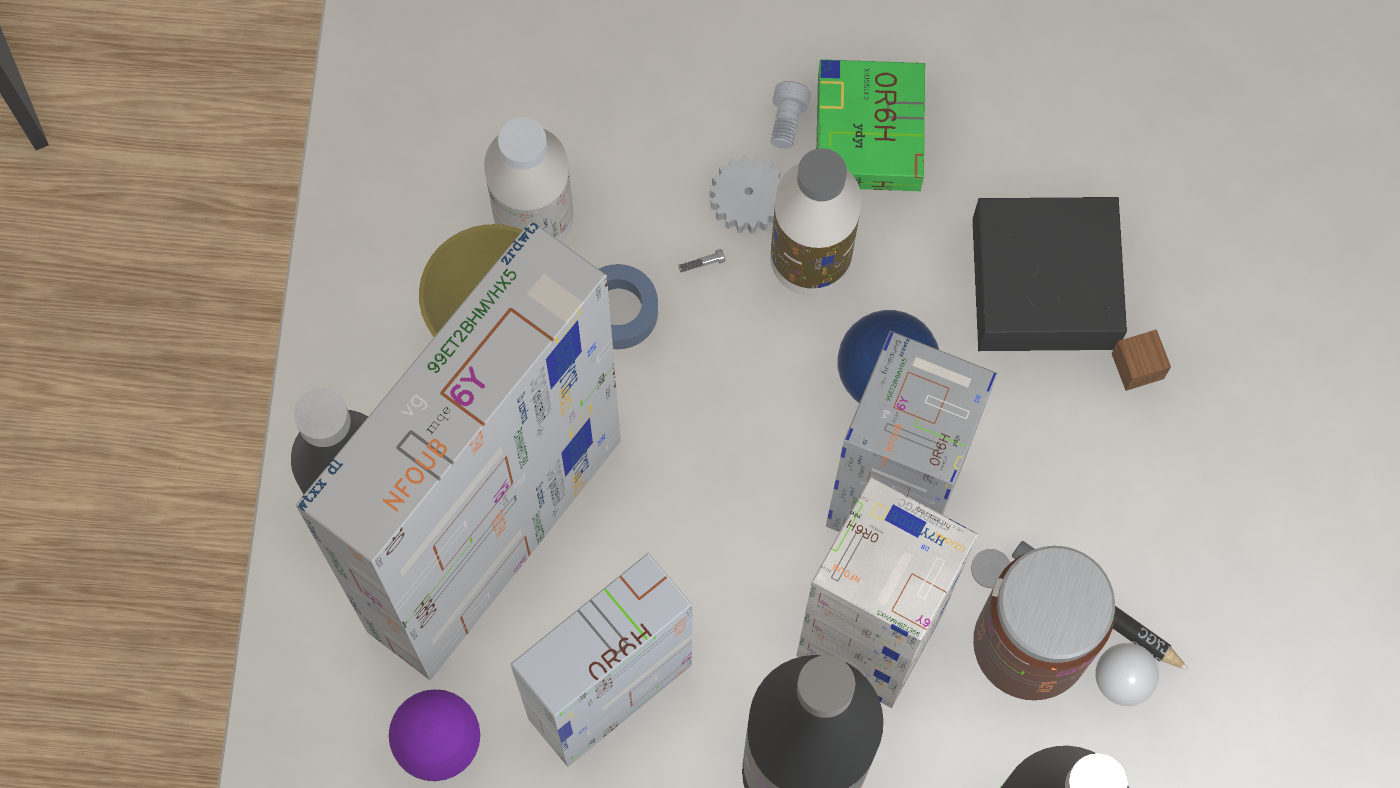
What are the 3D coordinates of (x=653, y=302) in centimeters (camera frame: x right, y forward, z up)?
(-3.1, 174.4, 6.0)

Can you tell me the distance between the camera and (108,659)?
2497mm

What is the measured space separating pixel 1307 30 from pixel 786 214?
42.2 centimetres

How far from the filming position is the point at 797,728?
1.447 metres

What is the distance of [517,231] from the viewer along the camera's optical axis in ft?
5.473

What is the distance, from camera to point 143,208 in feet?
8.622

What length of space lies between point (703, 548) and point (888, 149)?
29.5 cm

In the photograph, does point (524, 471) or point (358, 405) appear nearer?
point (524, 471)

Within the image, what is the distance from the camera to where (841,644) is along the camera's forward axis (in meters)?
1.595

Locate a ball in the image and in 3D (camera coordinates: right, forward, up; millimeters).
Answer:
[1127,674], at (266, 1653, -175)

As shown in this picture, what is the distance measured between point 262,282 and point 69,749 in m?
0.487

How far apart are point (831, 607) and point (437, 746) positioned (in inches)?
10.77

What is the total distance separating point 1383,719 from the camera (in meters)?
1.686

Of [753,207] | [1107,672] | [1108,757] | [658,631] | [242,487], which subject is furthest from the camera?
[242,487]

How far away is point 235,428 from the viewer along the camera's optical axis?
256.3cm

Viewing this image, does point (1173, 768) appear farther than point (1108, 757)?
Yes

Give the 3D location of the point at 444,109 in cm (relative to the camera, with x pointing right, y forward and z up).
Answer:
(-17.4, 180.3, 19.3)

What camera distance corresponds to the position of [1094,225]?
1.738 m

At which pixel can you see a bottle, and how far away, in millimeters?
[815,223], 1651 millimeters
